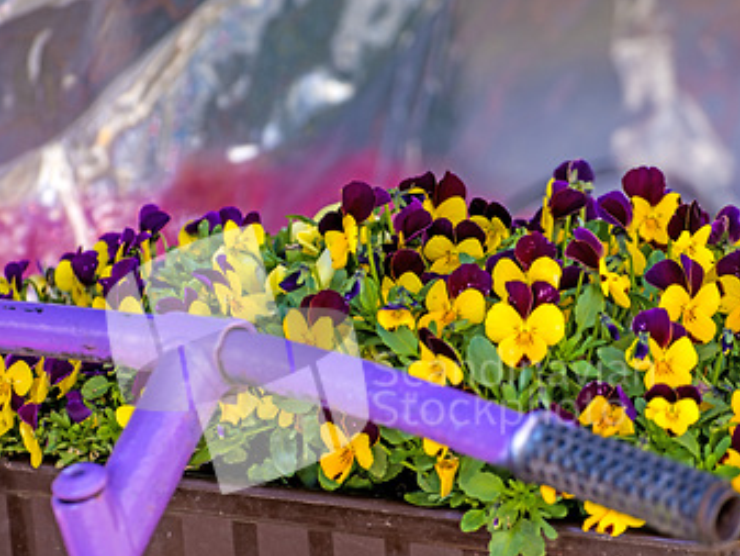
Operator: How broad is the yellow pansy @ column 523, row 332? [m]
Robot: 0.041 m.
Operator: how far is it the yellow pansy @ column 523, row 332 to the black handlebar grip @ column 629, row 480
[m]
Robot: 0.264 m.
Operator: From the camera, how far is the pansy flower @ column 348, row 223? [m]
Robot: 1.074 m.
Operator: Which is closer: the black handlebar grip, the yellow pansy @ column 523, row 332?
Robot: The black handlebar grip.
